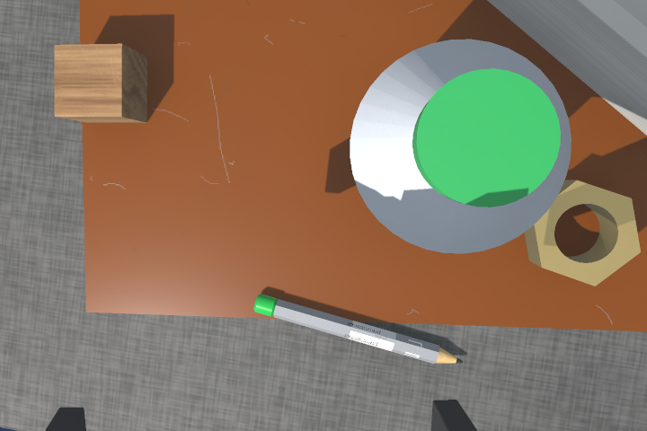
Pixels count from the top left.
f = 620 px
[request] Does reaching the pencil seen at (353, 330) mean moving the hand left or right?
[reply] right
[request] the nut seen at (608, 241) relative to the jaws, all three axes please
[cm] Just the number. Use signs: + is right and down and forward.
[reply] (14.7, -2.5, 9.2)
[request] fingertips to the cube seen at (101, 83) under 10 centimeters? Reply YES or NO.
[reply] NO
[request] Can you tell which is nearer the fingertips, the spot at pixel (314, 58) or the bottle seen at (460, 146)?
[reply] bottle seen at (460, 146)
